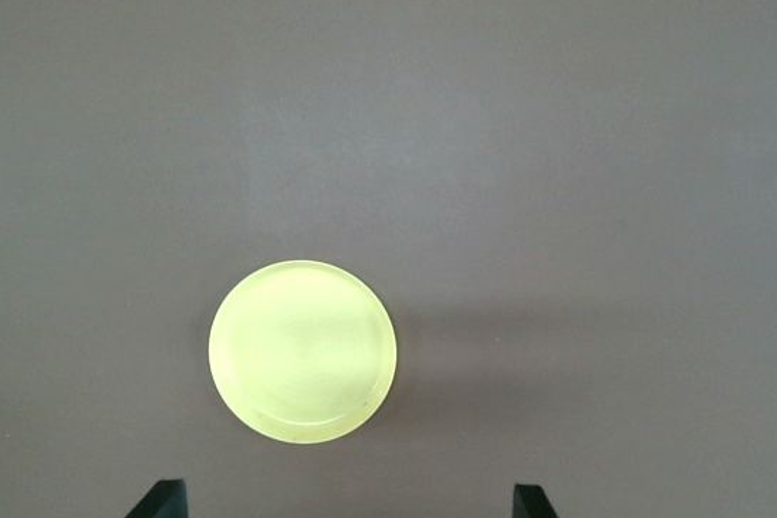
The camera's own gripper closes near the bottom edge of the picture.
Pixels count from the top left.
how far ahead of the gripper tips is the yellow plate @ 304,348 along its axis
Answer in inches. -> approx. 15.5 in
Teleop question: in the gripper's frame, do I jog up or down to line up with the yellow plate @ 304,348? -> down
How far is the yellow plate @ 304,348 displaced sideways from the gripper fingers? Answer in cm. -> left: 7.3 cm
